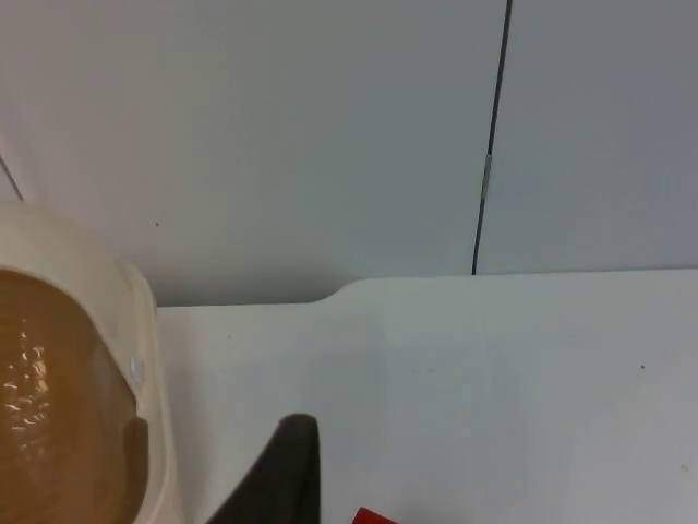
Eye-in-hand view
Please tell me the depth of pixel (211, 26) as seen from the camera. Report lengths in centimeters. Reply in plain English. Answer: Looking through the camera, pixel (211, 26) is about 45.5 cm away.
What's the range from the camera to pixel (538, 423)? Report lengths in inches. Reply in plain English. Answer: The camera sees pixel (538, 423) at a depth of 20.8 in.
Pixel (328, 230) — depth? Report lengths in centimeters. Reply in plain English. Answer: From where the picture was taken, pixel (328, 230) is about 60.1 cm away.
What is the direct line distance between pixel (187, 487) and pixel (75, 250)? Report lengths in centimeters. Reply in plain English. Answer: From pixel (187, 487) to pixel (75, 250) it is 22.0 cm.
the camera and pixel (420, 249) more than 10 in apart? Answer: Yes
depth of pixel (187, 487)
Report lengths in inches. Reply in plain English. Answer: In this image, the depth of pixel (187, 487) is roughly 20.0 in.
